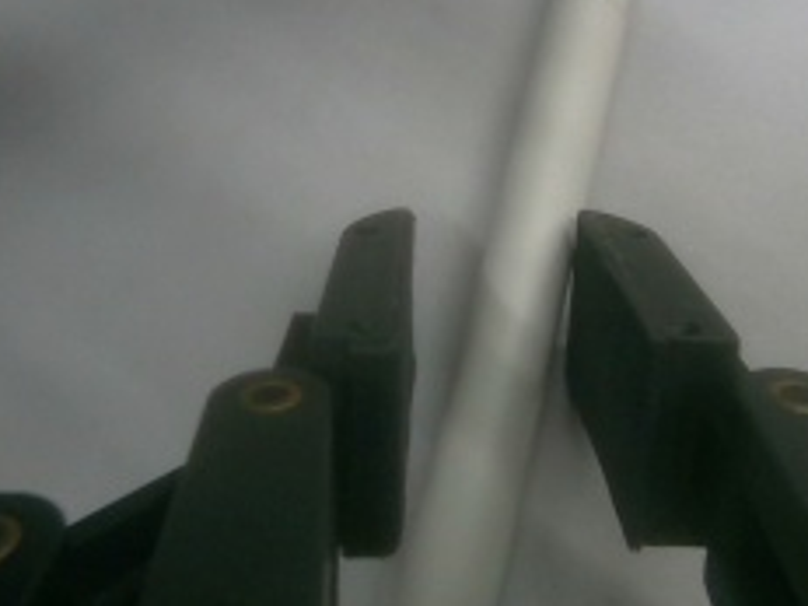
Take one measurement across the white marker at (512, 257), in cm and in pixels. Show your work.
Physical span ≈ 1.0 cm
Opposite edges: (484, 251), (566, 270)
Span in pixels = sqrt((566 - 484)^2 + (270 - 251)^2) = 84 px
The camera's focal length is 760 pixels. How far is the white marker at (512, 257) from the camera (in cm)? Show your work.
Distance = focal length * physical span / span in pixels = 760 * 1.0 / 84 = 9.0 cm
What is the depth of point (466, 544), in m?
0.09
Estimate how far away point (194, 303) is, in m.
0.11
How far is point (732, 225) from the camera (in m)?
0.12
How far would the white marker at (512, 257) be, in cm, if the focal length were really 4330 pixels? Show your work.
Distance = focal length * physical span / span in pixels = 4330 * 1.0 / 84 = 51.5 cm
